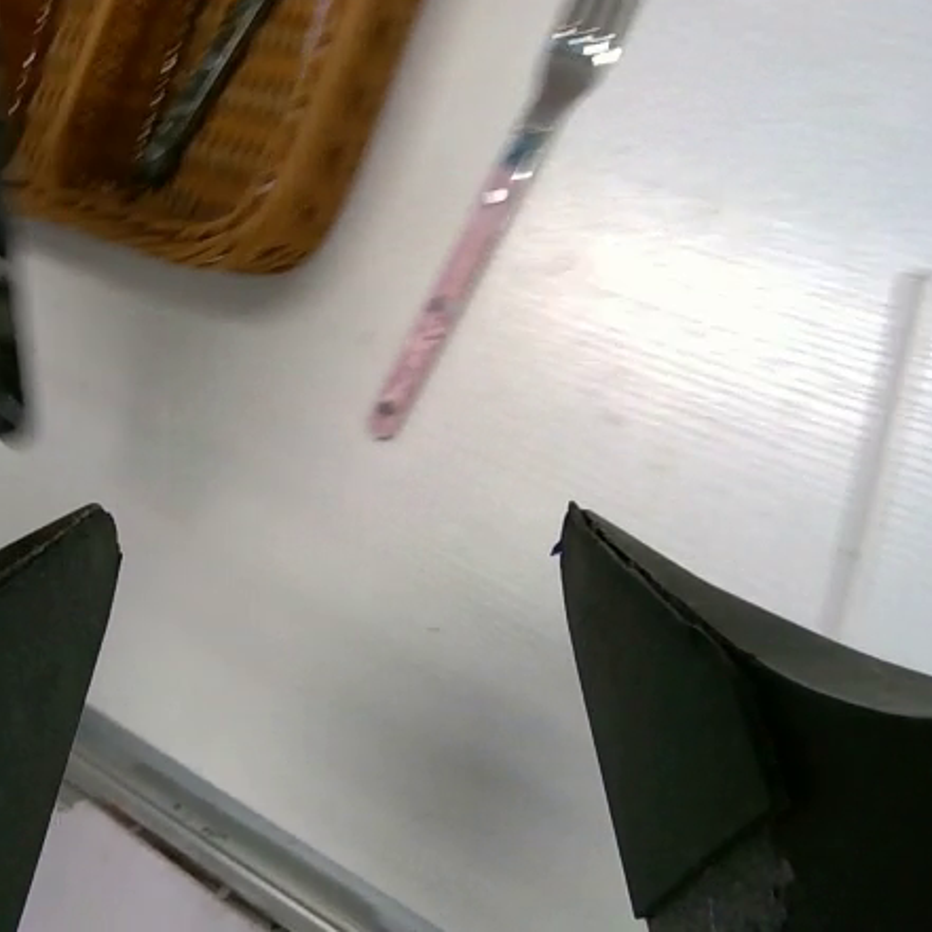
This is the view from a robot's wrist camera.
Could you tell me how far to the left or right the fork is from the fingers? Use a full sentence.

Measured sideways from the fingers, the position of the fork is 0.088 metres to the right.

How close are the fingertips to the dark-handled knife @ (163, 155), distance-wise? Use a full sentence.

Right now, the dark-handled knife @ (163, 155) is 0.262 metres from the gripper tips.

What left-right shift would put the TCP in line with the wicker tray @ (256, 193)? Use a full sentence.

I need to move sideways to line up with the wicker tray, and the move is 0.036 metres to the left.

Tell me how much farther the gripper must advance to line up with the wicker tray. Use a full sentence.

The approach depth from the fingertips to the wicker tray is about 0.170 metres.

How far does the TCP still need to travel forward to reach the level of the fork? Use a full sentence.

Along where the gripper points, the separation between its tips and the fork is 0.238 metres.

